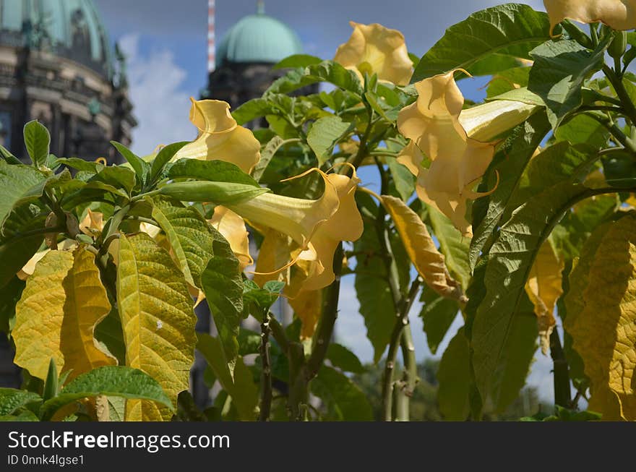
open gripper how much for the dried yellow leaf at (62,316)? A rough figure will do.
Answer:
Somewhere near 0.1 m.
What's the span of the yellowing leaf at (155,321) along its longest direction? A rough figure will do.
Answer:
close to 0.2 m
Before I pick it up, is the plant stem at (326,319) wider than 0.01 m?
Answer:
yes
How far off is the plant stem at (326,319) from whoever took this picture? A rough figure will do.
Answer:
1.8 m, roughly.
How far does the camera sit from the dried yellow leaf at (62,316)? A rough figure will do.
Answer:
Its depth is about 1.3 m.
